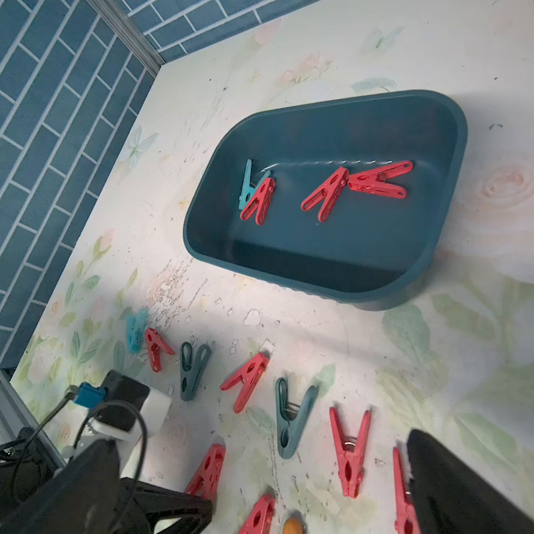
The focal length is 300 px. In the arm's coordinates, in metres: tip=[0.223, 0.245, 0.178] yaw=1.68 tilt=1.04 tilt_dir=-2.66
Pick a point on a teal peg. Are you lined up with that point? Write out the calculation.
Teal peg: at (247, 180)
Spot straight below the gripper: (375, 444)
Error right in the image ≈ -0.098 m
Error up in the image ≈ 0.265 m
Image right, in the arm's axes = (cos(yaw), sin(yaw)) = (cos(1.68), sin(1.68)) = (-0.109, 0.994)
Image up, in the arm's axes = (-sin(yaw), cos(yaw)) = (-0.994, -0.109)
Move = error right × image right + error up × image up = -0.098 × (-0.109, 0.994) + 0.265 × (-0.994, -0.109) = (-0.253, -0.126) m
Goal = tip + move = (0.223, 0.245) + (-0.253, -0.126) = (-0.030, 0.119) m
Length of the move = √((-0.253)² + (-0.126)²) = 0.283 m
Lined up (within 0.02 m)? 0.283 ≥ 0.02, so no
